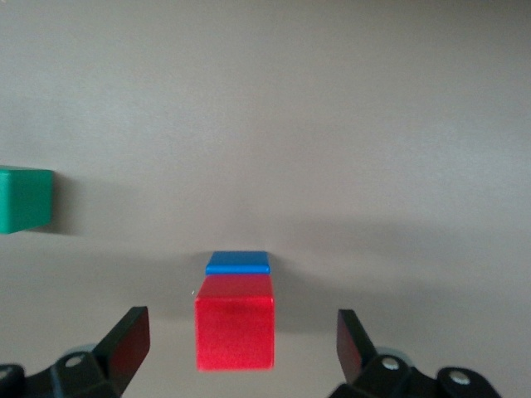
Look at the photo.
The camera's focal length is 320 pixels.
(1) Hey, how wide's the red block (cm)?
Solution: That'd be about 5.0 cm.
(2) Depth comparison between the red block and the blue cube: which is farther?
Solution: The more distant is the blue cube.
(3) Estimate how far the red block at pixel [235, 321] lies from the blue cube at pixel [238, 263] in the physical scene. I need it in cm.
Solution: Roughly 6.1 cm in a straight line.
